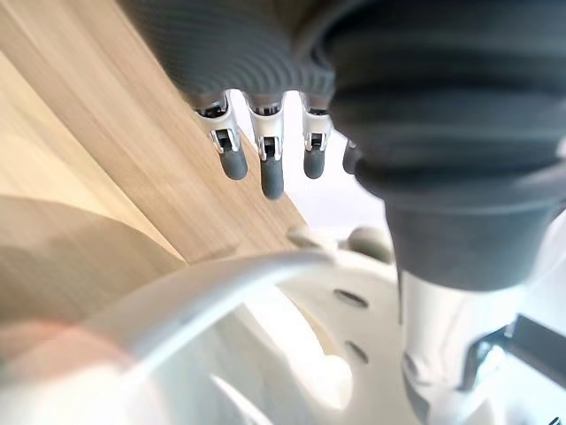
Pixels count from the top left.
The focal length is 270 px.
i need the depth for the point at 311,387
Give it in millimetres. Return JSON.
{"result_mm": 168}
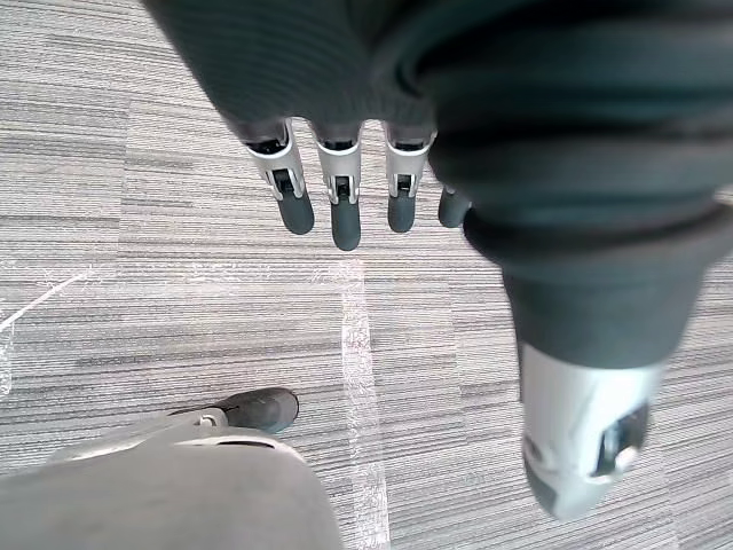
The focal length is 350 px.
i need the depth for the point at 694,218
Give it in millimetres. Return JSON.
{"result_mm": 45}
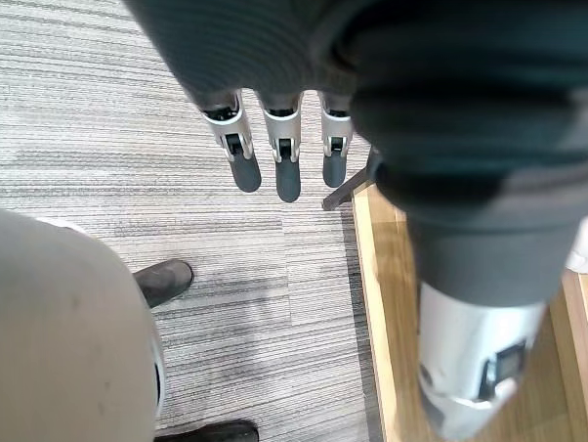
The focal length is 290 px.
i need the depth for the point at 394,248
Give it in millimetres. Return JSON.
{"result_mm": 543}
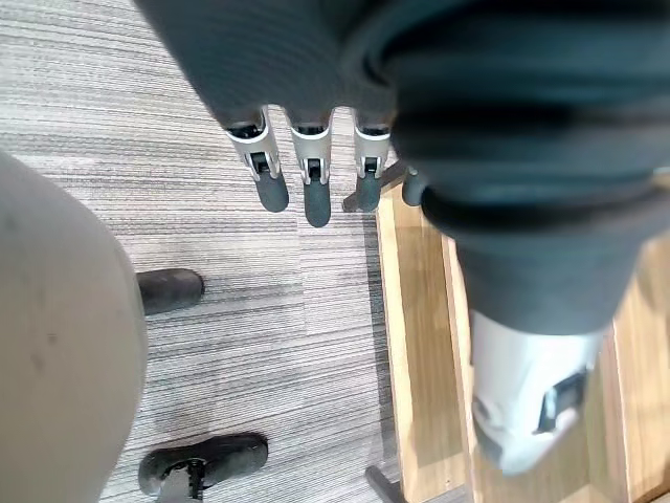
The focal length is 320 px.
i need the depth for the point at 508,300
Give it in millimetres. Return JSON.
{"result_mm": 63}
